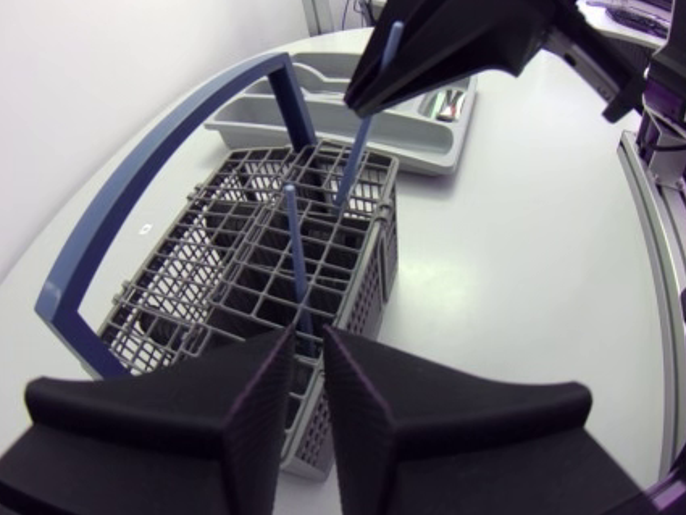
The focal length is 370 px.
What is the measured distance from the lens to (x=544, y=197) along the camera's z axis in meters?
0.376

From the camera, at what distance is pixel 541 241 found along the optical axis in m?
0.339

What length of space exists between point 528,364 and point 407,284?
0.131m

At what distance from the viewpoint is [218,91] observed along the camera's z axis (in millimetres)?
155

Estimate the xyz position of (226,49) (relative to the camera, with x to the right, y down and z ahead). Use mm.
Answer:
(-313, -579, 861)

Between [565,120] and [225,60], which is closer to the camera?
[565,120]

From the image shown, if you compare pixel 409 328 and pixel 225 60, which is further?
pixel 225 60

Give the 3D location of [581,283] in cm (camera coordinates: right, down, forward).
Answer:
(23.2, 2.8, 30.0)

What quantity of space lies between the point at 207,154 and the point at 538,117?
1.727 ft

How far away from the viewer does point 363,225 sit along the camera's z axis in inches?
8.93

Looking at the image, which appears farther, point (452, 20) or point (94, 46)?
point (94, 46)

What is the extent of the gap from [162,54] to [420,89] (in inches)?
31.25

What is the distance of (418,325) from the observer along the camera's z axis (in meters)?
0.304

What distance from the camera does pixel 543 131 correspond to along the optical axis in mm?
457

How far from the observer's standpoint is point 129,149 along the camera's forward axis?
60.6 centimetres

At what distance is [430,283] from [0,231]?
0.661m

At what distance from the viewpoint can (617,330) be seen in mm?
263

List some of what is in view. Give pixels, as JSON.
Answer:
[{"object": "slim blue utensil handle", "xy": [357, 144]}]
